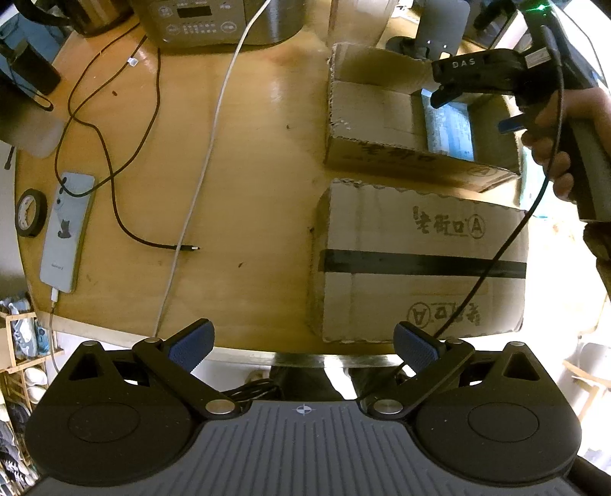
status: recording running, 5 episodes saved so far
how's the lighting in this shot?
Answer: it's bright enough to see the table clearly, with some blown-out glare on the right side.
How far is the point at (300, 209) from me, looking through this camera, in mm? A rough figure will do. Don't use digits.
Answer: three hundred six millimetres
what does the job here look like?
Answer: it looks like someone is using hand-held grippers to pack or unpack cardboard boxes on a table.
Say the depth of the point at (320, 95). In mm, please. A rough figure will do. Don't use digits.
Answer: three hundred fifteen millimetres
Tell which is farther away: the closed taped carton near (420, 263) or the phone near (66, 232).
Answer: the phone
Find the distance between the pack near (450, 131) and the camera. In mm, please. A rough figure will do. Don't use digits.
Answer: two hundred ninety-five millimetres
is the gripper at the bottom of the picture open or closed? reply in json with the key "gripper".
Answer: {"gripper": "open"}
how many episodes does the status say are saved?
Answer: 5 episodes
